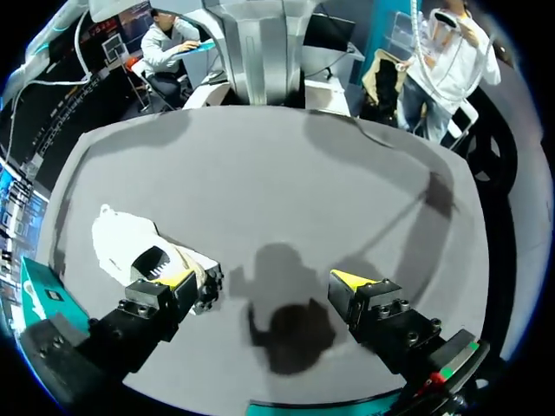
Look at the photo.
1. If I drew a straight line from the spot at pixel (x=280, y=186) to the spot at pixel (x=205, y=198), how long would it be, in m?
0.134 m.
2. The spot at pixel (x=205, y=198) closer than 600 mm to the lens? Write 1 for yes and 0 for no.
1
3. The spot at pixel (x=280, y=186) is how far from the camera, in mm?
315 mm.
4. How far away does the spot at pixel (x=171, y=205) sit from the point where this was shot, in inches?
12.1 in.
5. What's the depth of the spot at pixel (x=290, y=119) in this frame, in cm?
38.3 cm.
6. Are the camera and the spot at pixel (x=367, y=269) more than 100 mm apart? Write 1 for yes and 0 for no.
1
